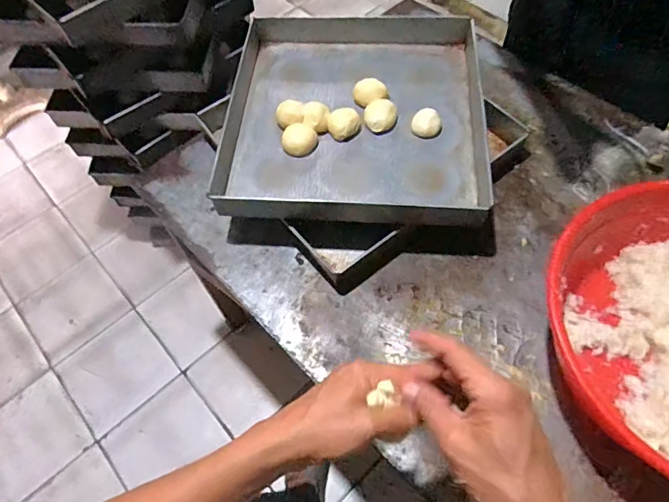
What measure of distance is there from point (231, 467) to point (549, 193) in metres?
0.741

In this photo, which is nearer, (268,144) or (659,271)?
(659,271)

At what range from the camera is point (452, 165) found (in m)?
0.817

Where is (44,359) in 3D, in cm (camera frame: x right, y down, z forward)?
(-98.3, 36.8, 158.0)

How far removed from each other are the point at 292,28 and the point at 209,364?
1055mm

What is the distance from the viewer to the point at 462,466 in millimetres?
330

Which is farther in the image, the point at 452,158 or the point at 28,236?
the point at 28,236

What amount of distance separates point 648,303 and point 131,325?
159.7 centimetres

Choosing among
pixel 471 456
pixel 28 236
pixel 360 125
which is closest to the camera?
pixel 471 456

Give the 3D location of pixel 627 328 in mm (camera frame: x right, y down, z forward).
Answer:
(445, 117, 707)

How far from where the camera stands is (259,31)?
3.221 ft

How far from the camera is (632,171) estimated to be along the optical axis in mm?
866

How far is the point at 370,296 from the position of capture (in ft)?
2.506

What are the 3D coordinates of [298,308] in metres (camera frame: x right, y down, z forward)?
(-0.059, 0.094, 0.764)

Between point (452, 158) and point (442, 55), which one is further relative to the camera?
point (442, 55)

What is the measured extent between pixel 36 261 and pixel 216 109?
125.9cm

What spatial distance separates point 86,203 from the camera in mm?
1779

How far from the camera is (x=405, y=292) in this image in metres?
0.762

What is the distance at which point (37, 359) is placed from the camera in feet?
5.155

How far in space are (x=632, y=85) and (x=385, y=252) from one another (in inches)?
28.32

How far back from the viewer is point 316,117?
0.857 meters

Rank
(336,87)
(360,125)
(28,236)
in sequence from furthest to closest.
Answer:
1. (28,236)
2. (336,87)
3. (360,125)

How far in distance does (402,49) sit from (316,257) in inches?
20.11
